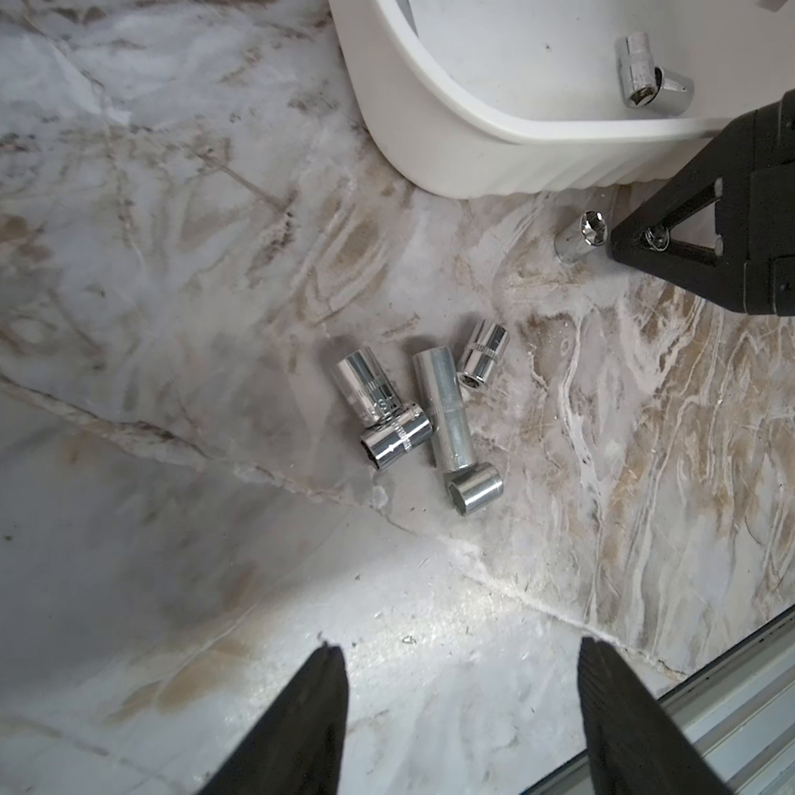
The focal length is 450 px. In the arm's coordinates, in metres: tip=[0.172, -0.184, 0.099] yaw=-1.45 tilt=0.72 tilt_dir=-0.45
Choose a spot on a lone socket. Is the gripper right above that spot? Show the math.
Lone socket: pixel (581, 236)
Going straight down, the gripper lands at: (368, 578)
Gap right in the picture ≈ 0.094 m
Gap up in the picture ≈ 0.142 m
Picture right, in the arm's axes = (cos(yaw), sin(yaw)) = (cos(-1.45), sin(-1.45)) = (0.121, -0.993)
Picture up, in the arm's axes = (-sin(yaw), cos(yaw)) = (0.993, 0.121)
Move = gap right × picture right + gap up × picture up = 0.094 × (0.121, -0.993) + 0.142 × (0.993, 0.121) = (0.152, -0.076) m
Goal = tip + move = (0.172, -0.184) + (0.152, -0.076) = (0.324, -0.260) m
Distance to move = √(0.152² + (-0.076)²) = 0.170 m
Lined up (within 0.02 m)? 0.170 ≥ 0.02, so no
